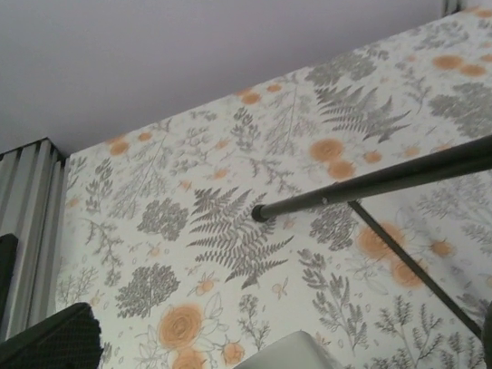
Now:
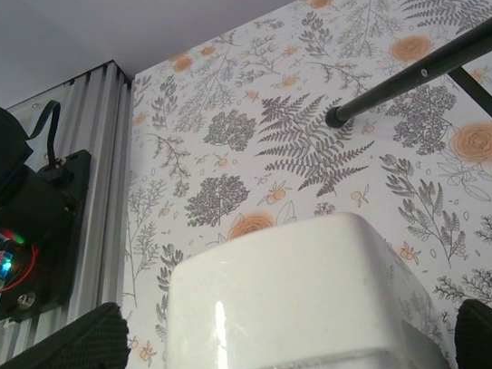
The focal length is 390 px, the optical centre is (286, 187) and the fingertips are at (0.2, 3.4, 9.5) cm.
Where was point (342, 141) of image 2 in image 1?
[265, 235]
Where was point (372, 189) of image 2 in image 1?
[291, 281]
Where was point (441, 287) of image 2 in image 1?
out of view
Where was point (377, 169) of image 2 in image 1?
[295, 262]
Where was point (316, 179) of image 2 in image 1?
[242, 271]
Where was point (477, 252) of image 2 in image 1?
[376, 342]
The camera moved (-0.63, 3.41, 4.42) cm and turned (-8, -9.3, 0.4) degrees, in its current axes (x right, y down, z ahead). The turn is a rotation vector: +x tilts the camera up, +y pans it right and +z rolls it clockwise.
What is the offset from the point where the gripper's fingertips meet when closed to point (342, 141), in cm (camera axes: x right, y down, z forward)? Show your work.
Match in image 1: (265, 235)
Lens distortion: small
Corrected for the turn = (265, 235) rotated by (8, 9.3, -0.4) degrees = (329, 180)
Parallax in y = 180 − 141 = 39 px
Pixels from centre = 180 − 187 = -7 px
Depth = (focal length × move down − pixels from centre × move ahead) / parallax = (390 × 3.41 − (-7) × 4.42) / 39 = (1329.9 − (-30.94)) / 39 = 1360.84 / 39 = 34.9 cm
Right of the camera = (x − centre x) × depth / focal length = (342 − 286) × 34.9 / 390 = 5.0 cm
Down from the camera = (y − centre y) × depth / focal length = (141 − 187) × 34.9 / 390 = -4.1 cm
Offset = (right, down, depth) − fingertips = (5.0, -4.1, 34.9) − (0.2, 3.4, 9.5) = (4.8, -7.5, 25.4) cm
Between the fingers? no
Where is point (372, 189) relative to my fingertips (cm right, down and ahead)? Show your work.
Match in image 1: (291, 281)
Lens distortion: small
Corrected for the turn = (291, 281) rotated by (8, 9.3, -0.4) degrees = (355, 226)
Parallax in y = 226 − 189 = 37 px
Pixels from centre = 226 − 187 = 39 px
Depth = (focal length × move down − pixels from centre × move ahead) / parallax = (390 × 3.41 − 39 × 4.42) / 37 = (1329.9 − 172.38) / 37 = 1157.52 / 37 = 31.3 cm
Right of the camera = (x − centre x) × depth / focal length = (372 − 286) × 31.3 / 390 = 6.9 cm
Down from the camera = (y − centre y) × depth / focal length = (189 − 187) × 31.3 / 390 = 0.2 cm
Offset = (right, down, depth) − fingertips = (6.9, 0.2, 31.3) − (0.2, 3.4, 9.5) = (6.7, -3.2, 21.8) cm
Between the fingers? no
